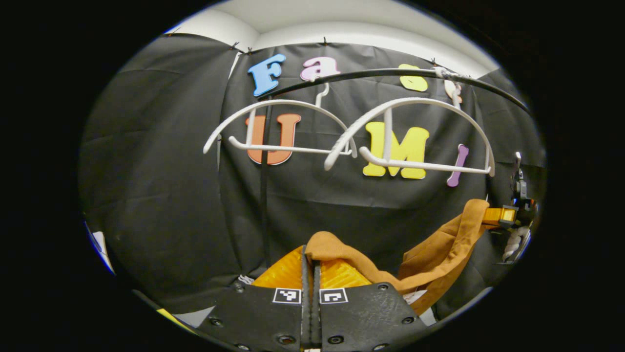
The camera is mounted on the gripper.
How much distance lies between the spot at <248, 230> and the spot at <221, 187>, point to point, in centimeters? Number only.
33
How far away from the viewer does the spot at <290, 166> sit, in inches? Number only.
28
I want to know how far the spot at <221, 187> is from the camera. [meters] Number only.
0.80
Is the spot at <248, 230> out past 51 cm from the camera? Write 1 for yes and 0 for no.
1
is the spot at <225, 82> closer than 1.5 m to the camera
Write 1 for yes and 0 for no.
1
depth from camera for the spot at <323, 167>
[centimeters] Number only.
69
